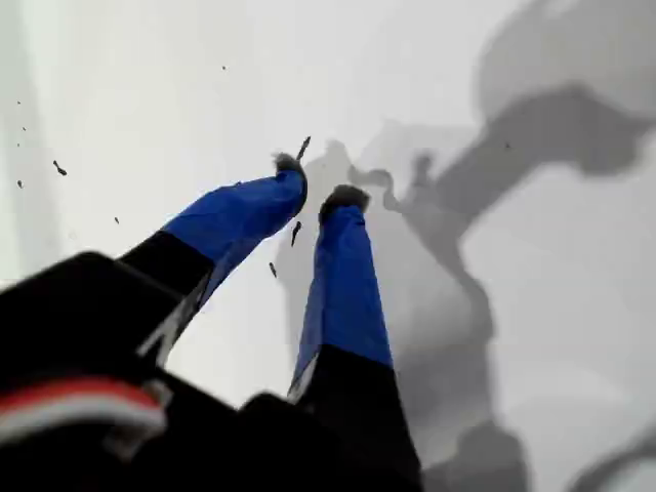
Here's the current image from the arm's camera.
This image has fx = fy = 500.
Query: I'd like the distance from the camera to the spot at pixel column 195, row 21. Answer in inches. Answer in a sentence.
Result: The depth of the spot at pixel column 195, row 21 is 8 inches.
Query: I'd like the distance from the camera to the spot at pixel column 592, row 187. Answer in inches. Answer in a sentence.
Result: The depth of the spot at pixel column 592, row 187 is 6 inches.
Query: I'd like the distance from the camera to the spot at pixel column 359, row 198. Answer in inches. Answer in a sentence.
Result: The depth of the spot at pixel column 359, row 198 is 7 inches.
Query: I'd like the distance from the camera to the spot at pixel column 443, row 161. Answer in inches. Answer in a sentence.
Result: The depth of the spot at pixel column 443, row 161 is 7 inches.
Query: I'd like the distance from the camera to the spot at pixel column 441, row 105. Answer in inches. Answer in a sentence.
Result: The depth of the spot at pixel column 441, row 105 is 6 inches.
